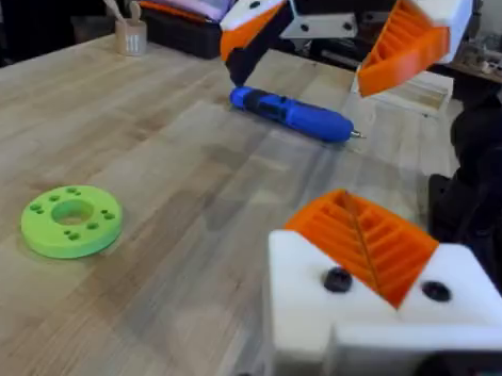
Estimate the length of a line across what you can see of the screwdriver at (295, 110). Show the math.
Physical size ≈ 4.2 cm
Opposite edges: (290, 128), (299, 101)
Size in pixels = √((299 − 290)² + (128 − 101)²) = 28 px
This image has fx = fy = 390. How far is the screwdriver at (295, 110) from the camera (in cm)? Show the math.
Depth = focal length × physical size ÷ size in pixels = 390 × 4.2 ÷ 28 = 58.5 cm
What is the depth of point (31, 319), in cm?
30.0
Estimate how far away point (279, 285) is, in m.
0.11
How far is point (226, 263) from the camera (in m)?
0.38
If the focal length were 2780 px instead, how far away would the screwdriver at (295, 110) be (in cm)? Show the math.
Depth = focal length × physical size ÷ size in pixels = 2780 × 4.2 ÷ 28 = 417.0 cm
